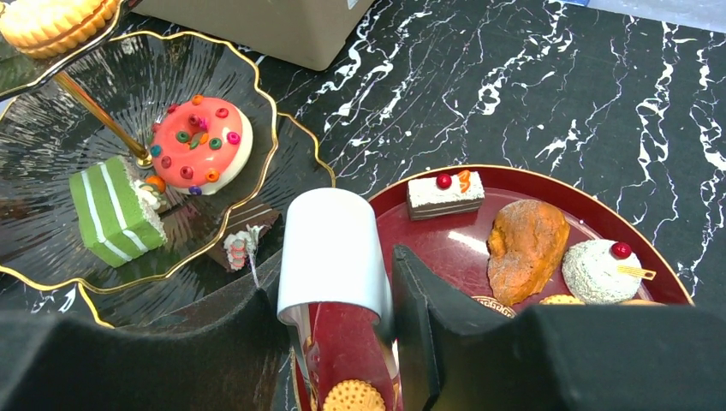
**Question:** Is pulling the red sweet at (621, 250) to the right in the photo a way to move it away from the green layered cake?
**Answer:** yes

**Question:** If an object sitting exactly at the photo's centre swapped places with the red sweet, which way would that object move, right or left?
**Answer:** right

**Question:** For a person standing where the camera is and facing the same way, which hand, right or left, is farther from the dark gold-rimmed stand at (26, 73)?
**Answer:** right

